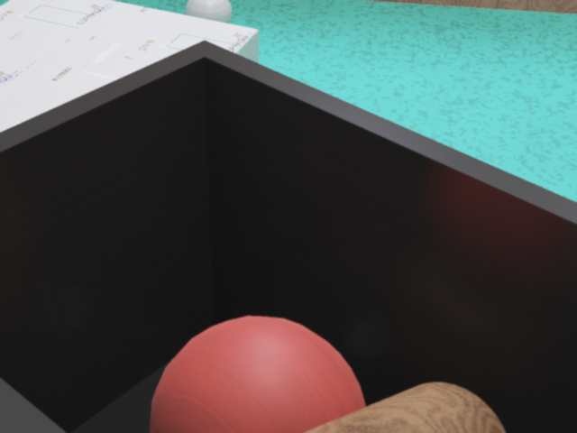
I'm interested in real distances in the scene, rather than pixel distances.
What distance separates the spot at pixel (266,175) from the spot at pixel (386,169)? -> About 7.2 centimeters
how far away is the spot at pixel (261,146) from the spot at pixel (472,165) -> About 10.6 centimeters
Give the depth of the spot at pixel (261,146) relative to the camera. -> About 41.8 centimeters
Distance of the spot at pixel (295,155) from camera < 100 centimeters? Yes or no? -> Yes
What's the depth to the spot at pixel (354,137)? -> About 37.6 centimeters
